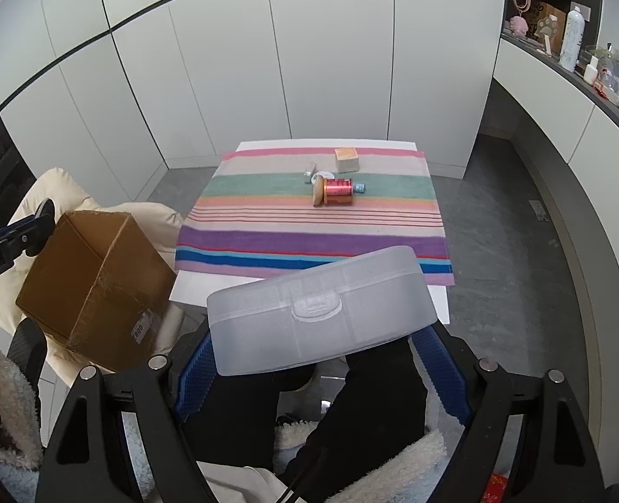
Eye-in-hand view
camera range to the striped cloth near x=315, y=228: 560 millimeters.
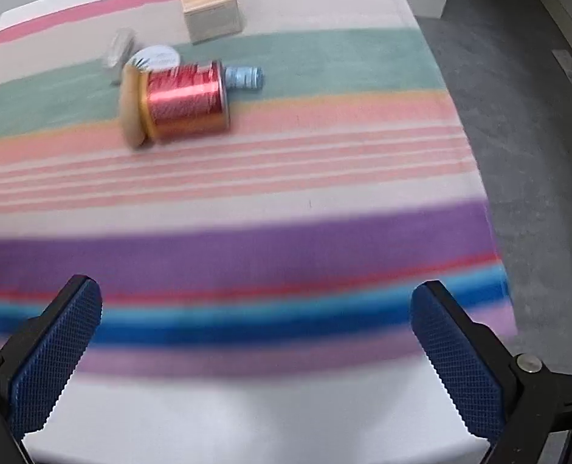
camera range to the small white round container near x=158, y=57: 304 millimeters.
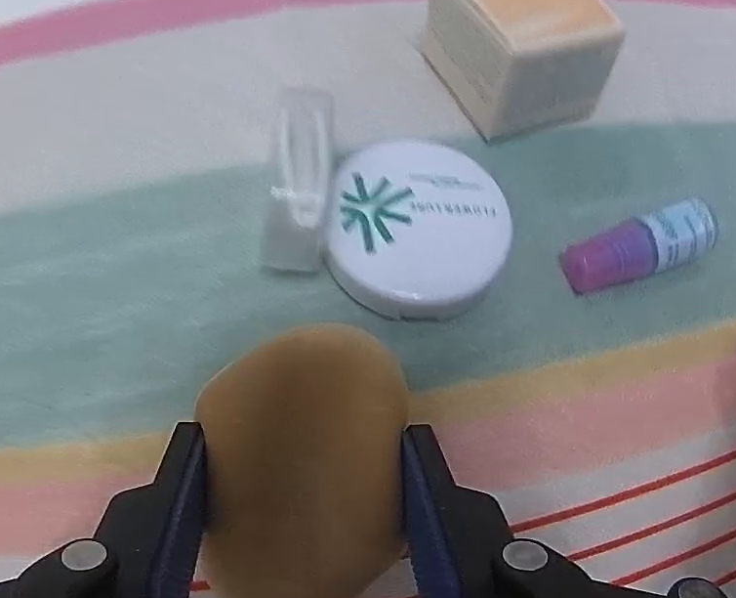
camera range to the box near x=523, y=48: 164 millimeters.
